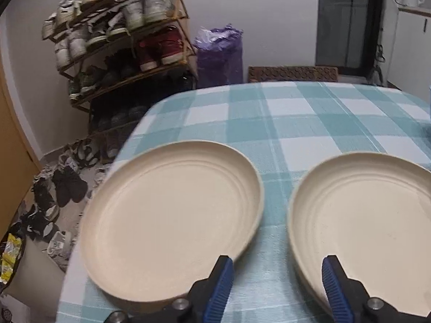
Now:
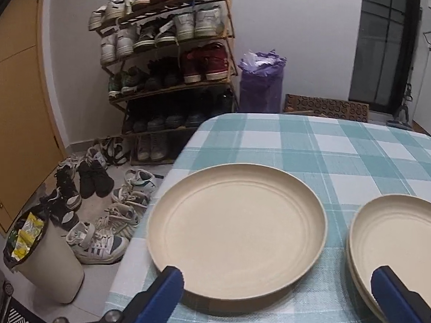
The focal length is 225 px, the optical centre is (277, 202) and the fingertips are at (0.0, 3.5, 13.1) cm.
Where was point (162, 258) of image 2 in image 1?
[96, 261]
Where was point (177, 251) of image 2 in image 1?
[109, 252]
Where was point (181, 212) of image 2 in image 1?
[116, 207]
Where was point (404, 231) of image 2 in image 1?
[371, 197]
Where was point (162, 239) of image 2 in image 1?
[97, 240]
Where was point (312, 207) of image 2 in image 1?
[250, 178]
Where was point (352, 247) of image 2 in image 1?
[292, 225]
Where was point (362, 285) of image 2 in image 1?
[304, 275]
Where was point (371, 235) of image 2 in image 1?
[326, 205]
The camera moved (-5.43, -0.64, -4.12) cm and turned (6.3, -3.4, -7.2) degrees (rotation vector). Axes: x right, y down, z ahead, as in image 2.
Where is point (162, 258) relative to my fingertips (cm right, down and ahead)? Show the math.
In image 1: (96, 261)
Lens distortion: too large to triangulate
Estimated depth ≈ 20.4 cm
Right of the camera ≈ -11.7 cm
Down from the camera ≈ 5.8 cm
From the fingertips = (right, down, depth) - fingertips = (-11.7, 5.8, 20.4) - (0.0, 3.5, 13.1) = (-11.7, 2.3, 7.3) cm
Between the fingers? no
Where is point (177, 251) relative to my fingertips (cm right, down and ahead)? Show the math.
In image 1: (109, 252)
Lens distortion: too large to triangulate
Estimated depth ≈ 21.9 cm
Right of the camera ≈ -10.7 cm
Down from the camera ≈ 5.3 cm
From the fingertips = (right, down, depth) - fingertips = (-10.7, 5.3, 21.9) - (0.0, 3.5, 13.1) = (-10.7, 1.8, 8.8) cm
Between the fingers? no
